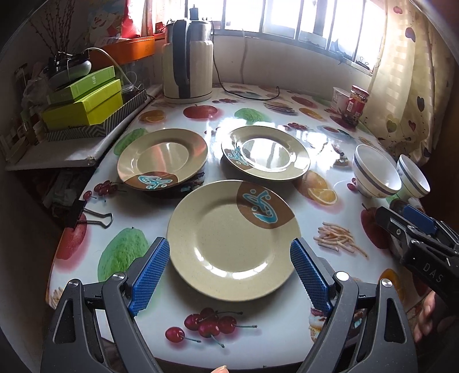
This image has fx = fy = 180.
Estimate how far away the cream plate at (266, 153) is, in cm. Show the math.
True size ≈ 14.6 cm
Opposite edges: (223, 139), (309, 166)
Size in pixels = √((309 − 223)² + (166 − 139)²) = 90 px
Depth = focal length × true size ÷ size in pixels = 180 × 14.6 ÷ 90 = 29.2 cm
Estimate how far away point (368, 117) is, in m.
0.510
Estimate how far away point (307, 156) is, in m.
0.272
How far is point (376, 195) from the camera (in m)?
0.213
